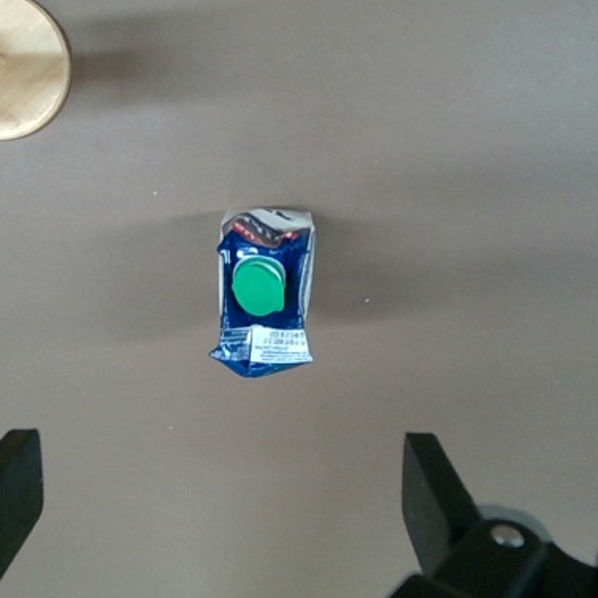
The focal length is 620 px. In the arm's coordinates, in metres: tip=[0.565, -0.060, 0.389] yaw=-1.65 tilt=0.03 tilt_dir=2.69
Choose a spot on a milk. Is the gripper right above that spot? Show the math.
Milk: at (265, 289)
Where the gripper would land: (247, 304)
Gap right in the picture ≈ 0.010 m
Gap up in the picture ≈ 0.010 m
Picture right, in the arm's axes = (cos(yaw), sin(yaw)) = (cos(-1.65), sin(-1.65)) = (-0.079, -0.997)
Picture up, in the arm's axes = (-sin(yaw), cos(yaw)) = (0.997, -0.079)
Move = gap right × picture right + gap up × picture up = 0.010 × (-0.079, -0.997) + 0.010 × (0.997, -0.079) = (0.009, -0.011) m
New position = tip + move = (0.565, -0.060) + (0.009, -0.011) = (0.574, -0.071) m
Distance to move = √(0.009² + (-0.011)²) = 0.014 m
Lined up (within 0.02 m)? 0.014 < 0.02, so yes
